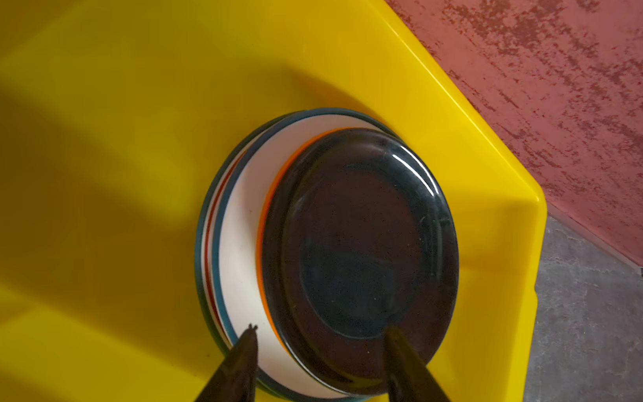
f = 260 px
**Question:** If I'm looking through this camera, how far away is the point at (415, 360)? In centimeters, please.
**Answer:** ~7.7 cm.

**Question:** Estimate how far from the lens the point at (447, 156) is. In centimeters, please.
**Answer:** ~22.4 cm.

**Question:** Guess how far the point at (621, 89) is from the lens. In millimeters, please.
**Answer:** ~229 mm.

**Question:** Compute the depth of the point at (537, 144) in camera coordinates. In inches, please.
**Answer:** ~12.8 in.

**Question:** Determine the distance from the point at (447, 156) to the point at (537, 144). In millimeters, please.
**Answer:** ~192 mm.

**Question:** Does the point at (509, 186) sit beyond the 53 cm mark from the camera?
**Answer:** No.

